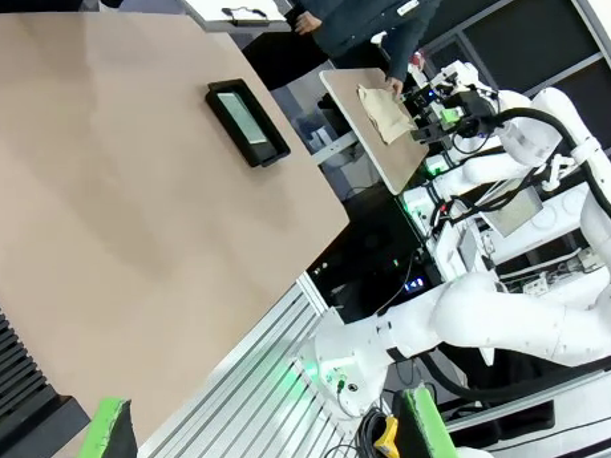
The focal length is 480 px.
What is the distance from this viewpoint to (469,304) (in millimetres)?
835

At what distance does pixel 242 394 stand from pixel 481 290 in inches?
18.70

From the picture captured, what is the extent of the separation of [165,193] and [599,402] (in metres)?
3.37

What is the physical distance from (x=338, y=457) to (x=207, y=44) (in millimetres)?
931

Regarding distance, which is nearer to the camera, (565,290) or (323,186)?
(323,186)

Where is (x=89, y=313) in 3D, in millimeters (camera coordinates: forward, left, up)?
(483, 235, -90)

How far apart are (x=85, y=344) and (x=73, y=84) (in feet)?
1.25

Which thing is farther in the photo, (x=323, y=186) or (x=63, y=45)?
(x=323, y=186)

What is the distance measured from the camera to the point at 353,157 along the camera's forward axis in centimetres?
218.8

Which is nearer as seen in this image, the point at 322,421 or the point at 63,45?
the point at 63,45

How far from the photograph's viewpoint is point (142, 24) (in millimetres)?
821

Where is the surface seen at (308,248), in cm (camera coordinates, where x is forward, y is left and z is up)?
(92.3, -0.7, -3.8)

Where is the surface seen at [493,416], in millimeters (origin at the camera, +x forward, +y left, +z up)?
(2362, -1046, -998)

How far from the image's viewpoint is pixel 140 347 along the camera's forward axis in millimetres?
517

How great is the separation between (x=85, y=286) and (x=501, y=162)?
1.83 meters

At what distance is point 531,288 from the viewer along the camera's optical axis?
4.63m

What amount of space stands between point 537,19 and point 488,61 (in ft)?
2.18

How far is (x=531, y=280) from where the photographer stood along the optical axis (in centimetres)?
472.7

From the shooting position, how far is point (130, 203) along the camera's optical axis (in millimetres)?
608

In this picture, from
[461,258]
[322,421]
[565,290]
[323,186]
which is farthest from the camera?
[565,290]

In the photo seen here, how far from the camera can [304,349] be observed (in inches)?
39.31

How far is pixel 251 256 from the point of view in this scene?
767 mm

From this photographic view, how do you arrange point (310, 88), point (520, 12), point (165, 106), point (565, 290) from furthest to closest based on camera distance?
point (565, 290) → point (520, 12) → point (310, 88) → point (165, 106)
